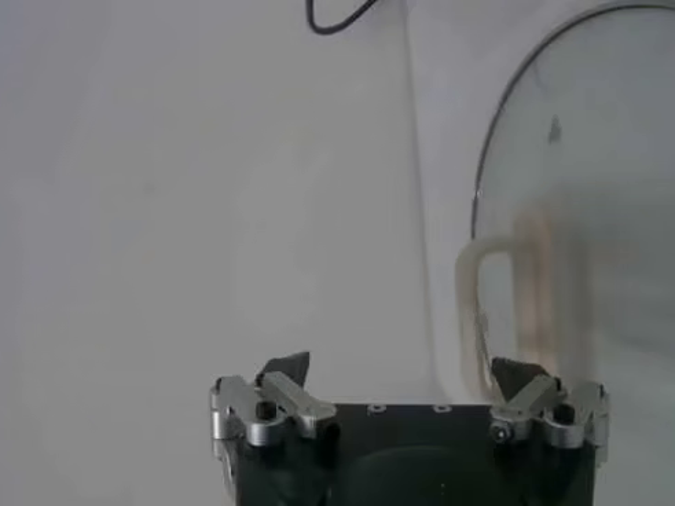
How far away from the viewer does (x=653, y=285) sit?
0.176 meters

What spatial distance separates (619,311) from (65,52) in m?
0.538

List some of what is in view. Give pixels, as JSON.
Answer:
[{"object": "glass lid", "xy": [652, 206]}]

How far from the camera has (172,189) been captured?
49.6cm

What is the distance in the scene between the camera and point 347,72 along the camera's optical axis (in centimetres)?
49.9

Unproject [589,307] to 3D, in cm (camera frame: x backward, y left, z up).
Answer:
(-21.7, -12.7, -2.7)

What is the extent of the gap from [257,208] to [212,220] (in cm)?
5.0

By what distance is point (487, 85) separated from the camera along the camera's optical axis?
31.5cm

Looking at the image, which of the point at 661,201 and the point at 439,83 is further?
the point at 439,83

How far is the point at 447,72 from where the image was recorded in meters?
0.387

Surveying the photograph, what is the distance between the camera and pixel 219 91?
1.608 ft

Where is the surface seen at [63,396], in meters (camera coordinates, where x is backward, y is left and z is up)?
(-0.507, 0.291, -0.153)

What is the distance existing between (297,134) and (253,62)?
3.40 inches

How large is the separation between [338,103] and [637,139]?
14.40 inches

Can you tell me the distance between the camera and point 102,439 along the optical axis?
1.688 feet

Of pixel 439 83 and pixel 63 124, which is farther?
pixel 63 124

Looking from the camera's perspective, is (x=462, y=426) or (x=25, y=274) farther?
(x=25, y=274)

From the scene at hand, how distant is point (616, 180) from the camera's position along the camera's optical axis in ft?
0.631
